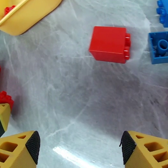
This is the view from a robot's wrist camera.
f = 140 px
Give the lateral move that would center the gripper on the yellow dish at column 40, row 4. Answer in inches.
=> That's 2.6 inches left.
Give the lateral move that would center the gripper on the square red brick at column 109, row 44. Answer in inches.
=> That's 1.2 inches right.
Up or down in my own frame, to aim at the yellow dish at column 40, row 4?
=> Head up to aim at the yellow dish at column 40, row 4.
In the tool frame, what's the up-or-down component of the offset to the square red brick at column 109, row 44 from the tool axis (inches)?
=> Should be 1.8 inches up.
